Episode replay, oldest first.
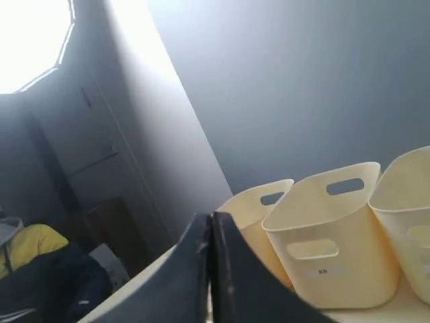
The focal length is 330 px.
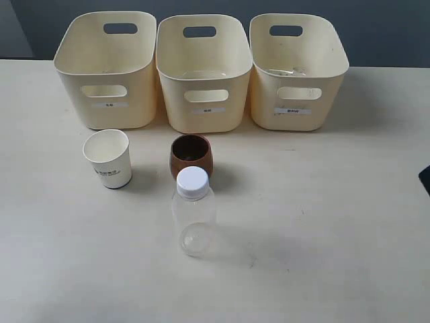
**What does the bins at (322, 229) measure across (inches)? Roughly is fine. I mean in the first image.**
6 in.

